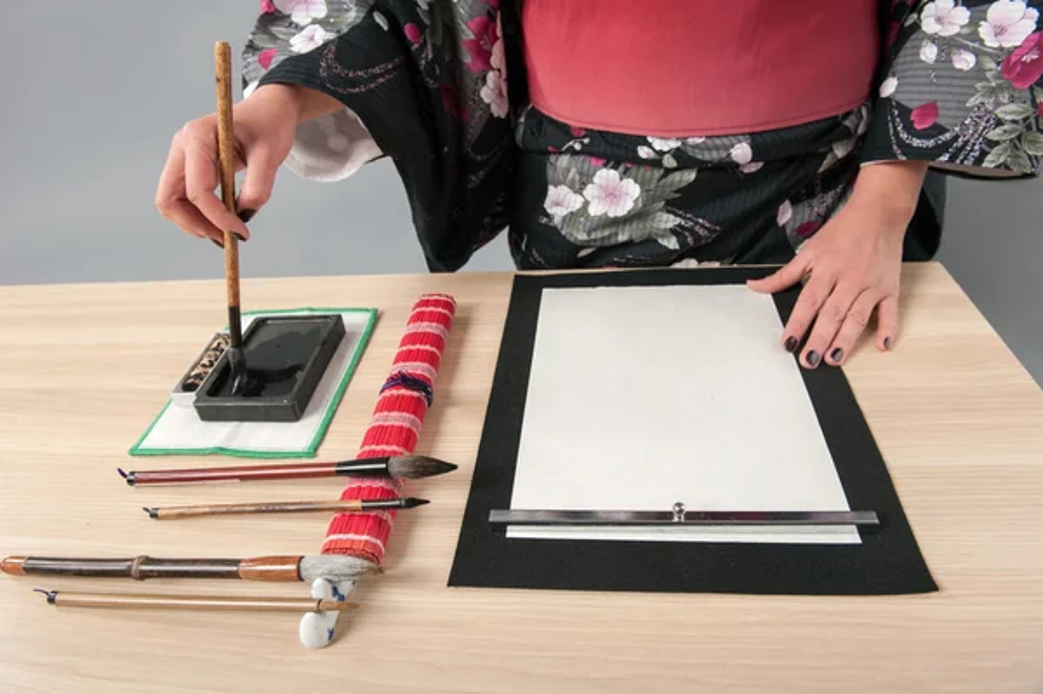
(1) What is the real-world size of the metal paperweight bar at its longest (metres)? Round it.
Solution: Approximately 0.27 meters.
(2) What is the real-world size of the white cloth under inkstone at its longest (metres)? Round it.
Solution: Approximately 0.22 meters.
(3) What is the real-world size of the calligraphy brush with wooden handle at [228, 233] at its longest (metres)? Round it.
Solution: Approximately 0.28 meters.
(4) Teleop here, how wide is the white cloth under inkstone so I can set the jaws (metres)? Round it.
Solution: Approximately 0.12 meters.
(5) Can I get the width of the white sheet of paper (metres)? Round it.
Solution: Approximately 0.24 meters.
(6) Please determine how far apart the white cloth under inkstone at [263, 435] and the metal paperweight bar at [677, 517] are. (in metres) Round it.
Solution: Approximately 0.34 meters.
